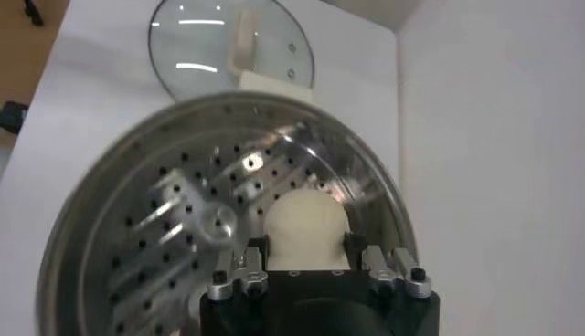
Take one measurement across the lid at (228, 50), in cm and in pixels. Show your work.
Real span ≈ 28.3 cm
Edge pixels: (149, 50), (310, 50)
Apparent span = 310 - 149 = 161 px
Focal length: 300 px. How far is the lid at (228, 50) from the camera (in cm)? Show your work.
Depth = focal length * real span / apparent span = 300 * 28.3 / 161 = 52.7 cm
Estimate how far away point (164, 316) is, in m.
0.262
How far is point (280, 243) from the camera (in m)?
0.225
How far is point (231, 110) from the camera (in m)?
0.279
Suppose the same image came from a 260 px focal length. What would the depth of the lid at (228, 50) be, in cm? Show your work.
Depth = focal length * real span / apparent span = 260 * 28.3 / 161 = 45.7 cm
